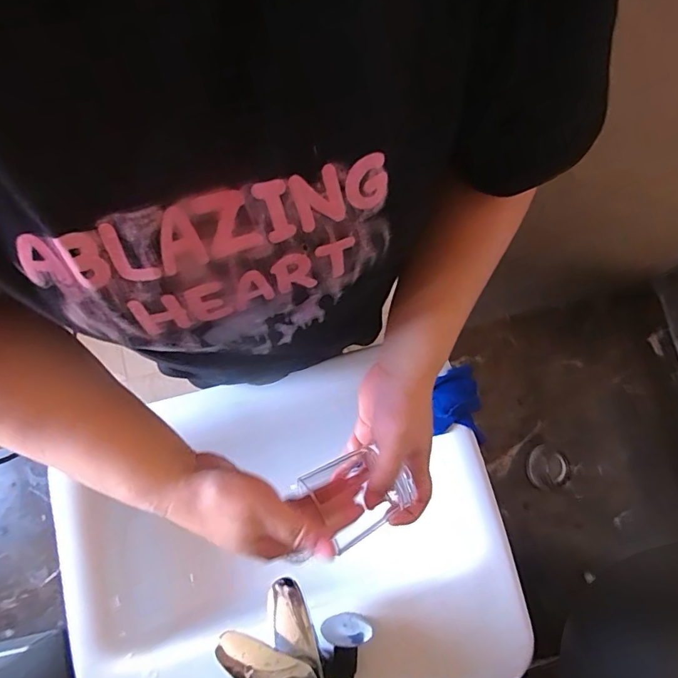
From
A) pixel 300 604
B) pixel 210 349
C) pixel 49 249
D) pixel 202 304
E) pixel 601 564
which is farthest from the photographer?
pixel 601 564

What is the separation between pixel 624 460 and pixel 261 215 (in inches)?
28.96

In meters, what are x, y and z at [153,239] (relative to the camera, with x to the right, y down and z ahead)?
(-0.085, -0.046, 0.223)

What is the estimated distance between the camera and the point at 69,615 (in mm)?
583

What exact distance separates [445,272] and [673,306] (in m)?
0.536

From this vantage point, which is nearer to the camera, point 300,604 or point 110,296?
point 110,296

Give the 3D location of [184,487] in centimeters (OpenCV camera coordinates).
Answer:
(-10.9, 10.5, 33.6)

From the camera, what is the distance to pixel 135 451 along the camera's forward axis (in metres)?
0.346

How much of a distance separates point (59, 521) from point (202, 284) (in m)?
0.531

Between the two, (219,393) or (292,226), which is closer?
(292,226)

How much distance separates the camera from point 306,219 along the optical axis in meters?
0.244

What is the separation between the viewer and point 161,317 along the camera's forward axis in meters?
0.259

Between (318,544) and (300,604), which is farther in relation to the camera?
(300,604)

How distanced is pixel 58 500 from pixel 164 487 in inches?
15.19

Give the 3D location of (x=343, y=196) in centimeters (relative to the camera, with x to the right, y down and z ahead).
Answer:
(0.2, -7.1, 24.1)

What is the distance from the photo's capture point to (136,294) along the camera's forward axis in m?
0.242

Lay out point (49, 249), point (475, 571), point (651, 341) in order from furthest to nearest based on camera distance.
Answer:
point (651, 341) > point (475, 571) > point (49, 249)

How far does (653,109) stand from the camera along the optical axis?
1.763 ft

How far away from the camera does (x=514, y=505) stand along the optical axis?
0.693 metres

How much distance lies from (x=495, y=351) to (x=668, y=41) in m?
0.423

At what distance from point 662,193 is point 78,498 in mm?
857

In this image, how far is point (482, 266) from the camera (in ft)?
1.311

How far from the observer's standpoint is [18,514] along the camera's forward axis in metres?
0.713
